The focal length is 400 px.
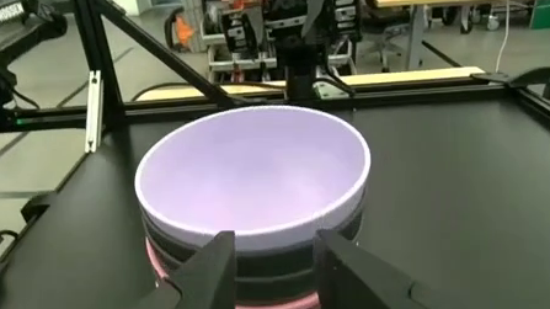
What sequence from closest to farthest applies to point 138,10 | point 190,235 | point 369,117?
1. point 190,235
2. point 369,117
3. point 138,10

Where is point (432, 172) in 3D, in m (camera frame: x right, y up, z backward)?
(0.204, -0.025, -0.539)

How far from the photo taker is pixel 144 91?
3.013 ft

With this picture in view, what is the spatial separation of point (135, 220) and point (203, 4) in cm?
228.1

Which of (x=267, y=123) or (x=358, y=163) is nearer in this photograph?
(x=358, y=163)

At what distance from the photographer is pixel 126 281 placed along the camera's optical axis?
1.270ft

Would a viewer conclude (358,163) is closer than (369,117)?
Yes

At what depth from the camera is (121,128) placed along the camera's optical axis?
741mm

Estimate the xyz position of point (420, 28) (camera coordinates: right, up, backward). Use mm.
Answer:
(1021, 888, -2984)

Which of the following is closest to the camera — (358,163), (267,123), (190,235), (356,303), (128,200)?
(356,303)

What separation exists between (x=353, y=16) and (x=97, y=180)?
0.429 meters

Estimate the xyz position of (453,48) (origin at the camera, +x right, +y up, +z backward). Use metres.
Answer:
(1.687, 1.003, -4.022)

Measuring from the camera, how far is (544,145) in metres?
0.585

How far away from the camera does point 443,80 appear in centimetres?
80.5

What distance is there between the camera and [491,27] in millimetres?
4565

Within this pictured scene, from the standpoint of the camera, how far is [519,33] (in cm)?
436.0

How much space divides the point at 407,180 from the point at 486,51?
3865mm

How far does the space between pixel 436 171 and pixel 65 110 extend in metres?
0.701

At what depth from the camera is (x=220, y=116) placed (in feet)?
1.021

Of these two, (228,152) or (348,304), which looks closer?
(348,304)

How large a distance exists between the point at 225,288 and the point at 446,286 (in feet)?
1.134

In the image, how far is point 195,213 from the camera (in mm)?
297

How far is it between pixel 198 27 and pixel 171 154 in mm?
2716
